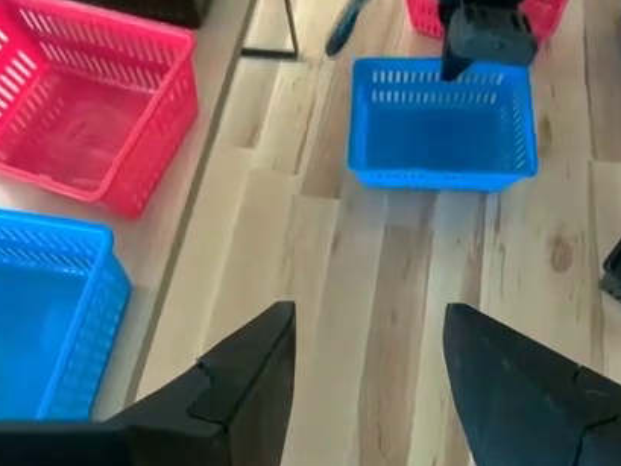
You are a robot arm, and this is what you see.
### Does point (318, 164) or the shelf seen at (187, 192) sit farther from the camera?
point (318, 164)

